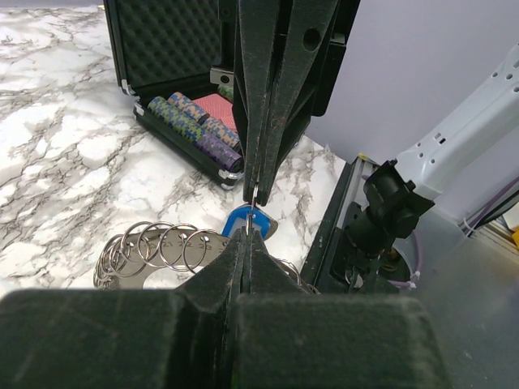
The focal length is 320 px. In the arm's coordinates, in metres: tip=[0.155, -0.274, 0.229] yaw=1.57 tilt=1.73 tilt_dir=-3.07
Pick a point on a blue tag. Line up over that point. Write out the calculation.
Blue tag: at (263, 223)
Spot straight below the gripper: below the image
Gap right in the image ≈ 0.009 m
Gap up in the image ≈ 0.014 m
Image right, in the arm's axes = (cos(yaw), sin(yaw)) = (cos(1.57), sin(1.57)) = (0.001, 1.000)
Image up, in the arm's axes = (-sin(yaw), cos(yaw)) = (-1.000, 0.001)
Move = gap right × image right + gap up × image up = 0.009 × (0.001, 1.000) + 0.014 × (-1.000, 0.001) = (-0.014, 0.009) m
Target = tip + move = (0.155, -0.274) + (-0.014, 0.009) = (0.141, -0.265) m
Distance to move = √((-0.014)² + 0.009²) = 0.017 m
Lined up before moving (within 0.02 m)? 0.017 < 0.02, so yes
